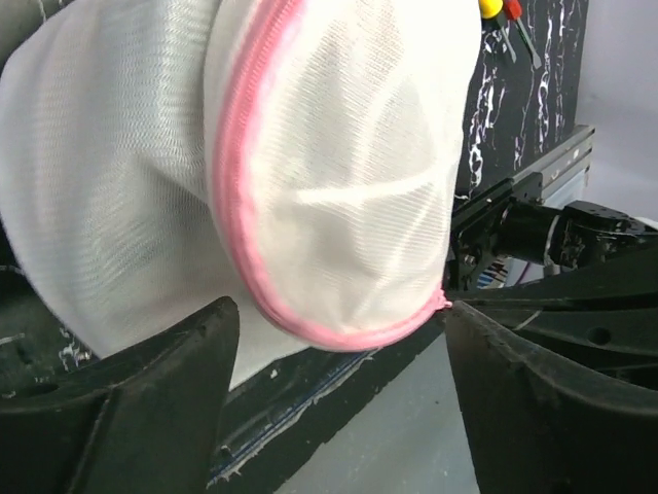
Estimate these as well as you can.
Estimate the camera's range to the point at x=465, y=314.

12.3 centimeters.

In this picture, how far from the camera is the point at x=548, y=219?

43.6 centimeters.

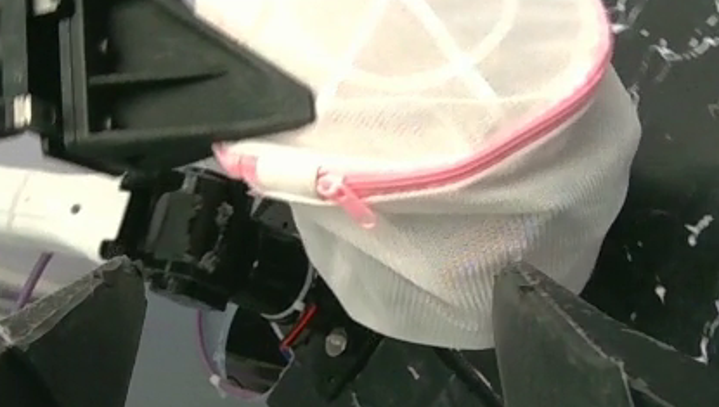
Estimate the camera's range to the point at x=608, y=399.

8.5 centimeters.

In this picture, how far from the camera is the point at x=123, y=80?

26.2 centimeters.

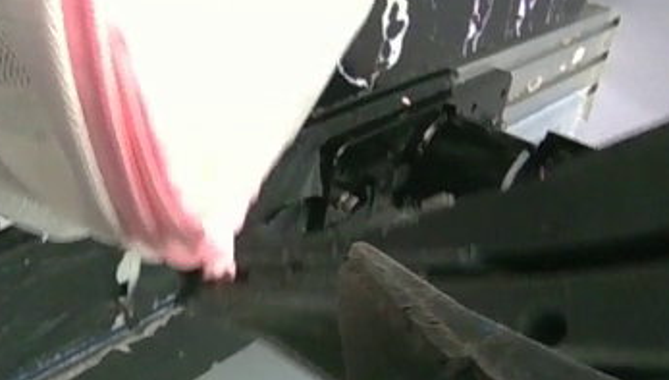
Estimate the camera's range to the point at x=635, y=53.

70.5 centimeters.

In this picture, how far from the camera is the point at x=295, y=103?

21.2 centimeters.

